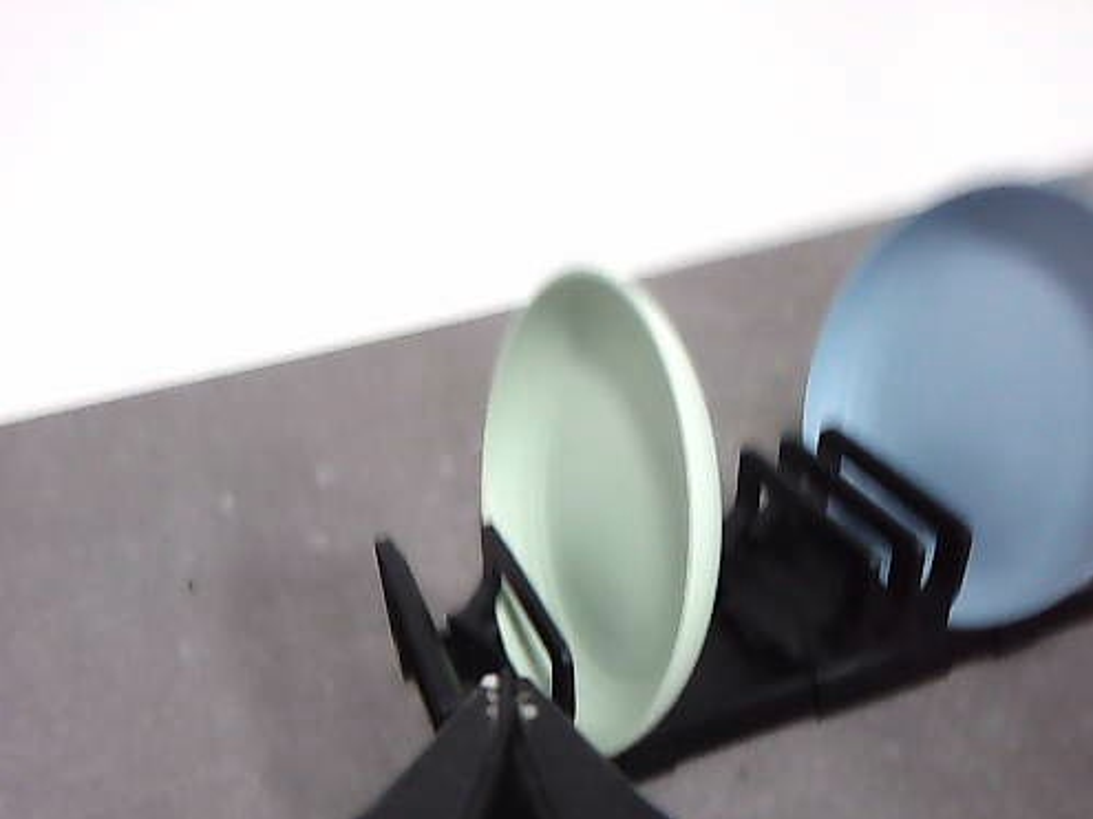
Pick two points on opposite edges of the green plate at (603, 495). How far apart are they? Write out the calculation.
Physical span ≈ 19.2 cm
Edges: (575, 272), (631, 745)
Apparent span = √((631 - 575)² + (745 - 272)²) = 476 px
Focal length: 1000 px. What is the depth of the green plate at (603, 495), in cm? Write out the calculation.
Distance = focal length × physical span / apparent span = 1000 × 19.2 / 476 = 40.3 cm
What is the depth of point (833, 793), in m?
0.41
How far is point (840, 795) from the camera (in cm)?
41.4
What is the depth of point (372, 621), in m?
0.53
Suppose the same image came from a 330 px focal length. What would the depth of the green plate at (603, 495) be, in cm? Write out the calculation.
Distance = focal length × physical span / apparent span = 330 × 19.2 / 476 = 13.3 cm
